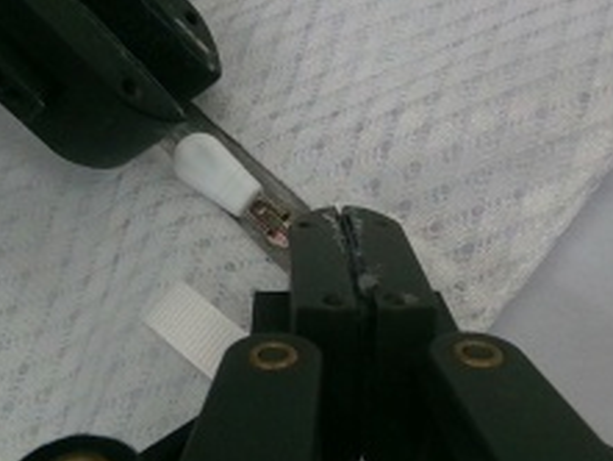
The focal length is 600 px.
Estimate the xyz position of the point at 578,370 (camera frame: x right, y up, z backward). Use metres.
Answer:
(0.045, -0.023, -0.100)

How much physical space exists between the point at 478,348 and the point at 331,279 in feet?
0.07

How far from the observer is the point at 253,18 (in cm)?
13.6

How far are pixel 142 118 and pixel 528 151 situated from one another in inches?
2.74

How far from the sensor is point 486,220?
0.11 meters

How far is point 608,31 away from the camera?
0.385ft

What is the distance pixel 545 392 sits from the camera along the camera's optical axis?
62 millimetres

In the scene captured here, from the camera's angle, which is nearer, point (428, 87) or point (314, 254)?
point (314, 254)

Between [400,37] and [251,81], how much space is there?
33mm

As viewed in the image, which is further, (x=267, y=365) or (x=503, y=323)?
(x=503, y=323)

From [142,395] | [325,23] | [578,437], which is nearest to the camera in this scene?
[578,437]

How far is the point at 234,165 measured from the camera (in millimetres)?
121

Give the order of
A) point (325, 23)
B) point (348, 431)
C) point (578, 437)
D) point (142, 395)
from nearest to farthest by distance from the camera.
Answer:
1. point (578, 437)
2. point (348, 431)
3. point (142, 395)
4. point (325, 23)

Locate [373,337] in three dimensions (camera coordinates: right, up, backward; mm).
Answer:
(8, -13, -74)

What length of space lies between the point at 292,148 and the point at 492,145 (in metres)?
0.04

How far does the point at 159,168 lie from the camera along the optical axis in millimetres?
127

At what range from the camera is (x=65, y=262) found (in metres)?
0.13

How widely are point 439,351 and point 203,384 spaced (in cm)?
4.6

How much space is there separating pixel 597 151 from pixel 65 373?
0.11m

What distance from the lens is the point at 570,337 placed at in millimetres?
102

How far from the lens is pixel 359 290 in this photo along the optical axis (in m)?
0.08

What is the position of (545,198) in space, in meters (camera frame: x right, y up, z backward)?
(0.043, 0.006, -0.109)

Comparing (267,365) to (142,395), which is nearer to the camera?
(267,365)
